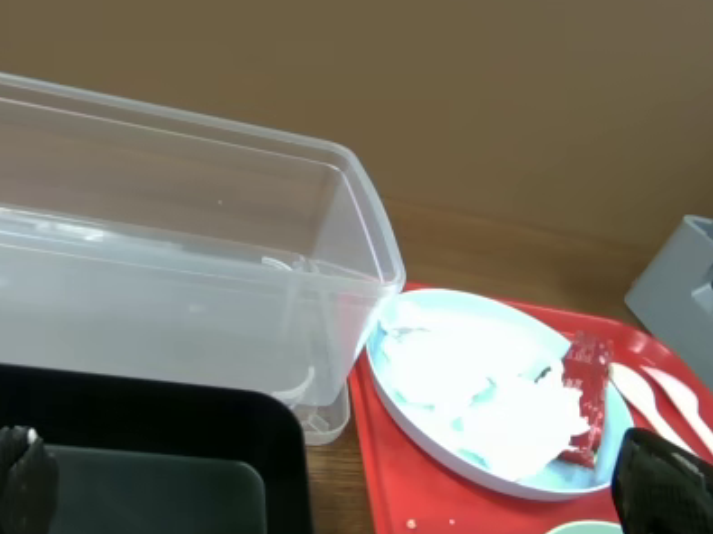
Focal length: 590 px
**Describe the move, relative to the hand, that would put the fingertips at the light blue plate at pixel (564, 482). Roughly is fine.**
right: 13cm / down: 20cm / forward: 18cm

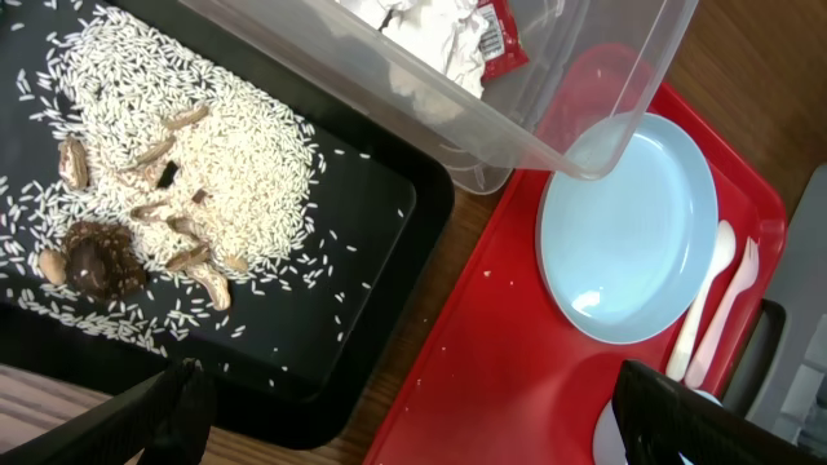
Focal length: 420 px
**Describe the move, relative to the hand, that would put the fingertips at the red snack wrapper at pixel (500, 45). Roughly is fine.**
right: 6cm / up: 6cm / forward: 24cm

